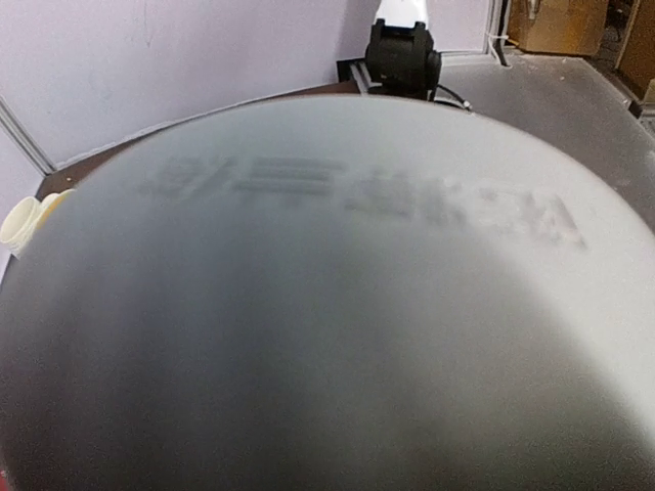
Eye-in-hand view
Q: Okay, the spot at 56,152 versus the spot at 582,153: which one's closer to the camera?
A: The spot at 582,153
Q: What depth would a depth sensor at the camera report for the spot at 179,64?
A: 51.9 centimeters
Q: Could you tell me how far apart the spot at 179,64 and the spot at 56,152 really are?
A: 38.6 centimeters
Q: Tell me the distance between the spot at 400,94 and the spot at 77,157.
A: 71.2 centimeters
